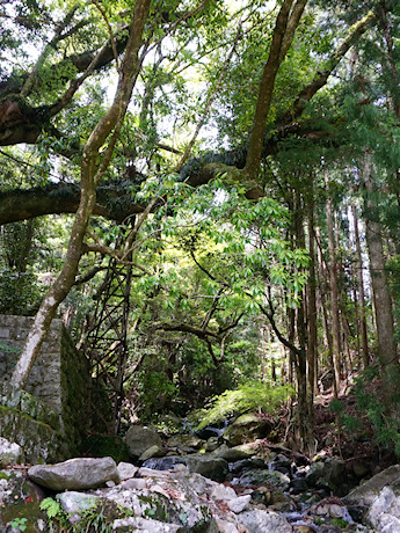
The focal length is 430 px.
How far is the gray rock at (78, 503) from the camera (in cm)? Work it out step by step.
Endpoints: (60, 504), (99, 497)
True size ≈ 25.0 cm
Size in pixels = √((99 − 60)² + (504 − 497)²) = 40 px
Distance from the camera = focal length × true size / size in pixels = 430 × 25.0 / 40 = 268.8 cm
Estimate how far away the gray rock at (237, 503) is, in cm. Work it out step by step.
Endpoints: (228, 508), (251, 498)
True size ≈ 25.4 cm
Size in pixels = √((251 − 228)² + (508 − 498)²) = 25 px
Distance from the camera = focal length × true size / size in pixels = 430 × 25.4 / 25 = 436.9 cm
